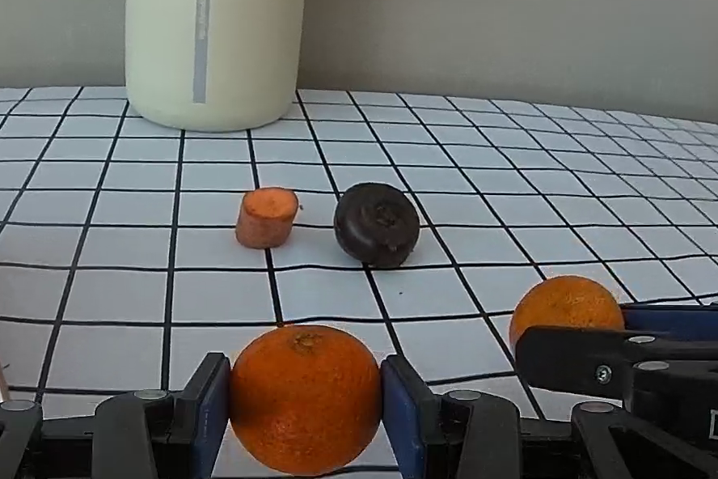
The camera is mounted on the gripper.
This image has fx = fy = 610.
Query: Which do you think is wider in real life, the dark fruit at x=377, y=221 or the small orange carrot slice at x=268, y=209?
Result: The dark fruit.
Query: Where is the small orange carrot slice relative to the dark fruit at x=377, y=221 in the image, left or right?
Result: Left.
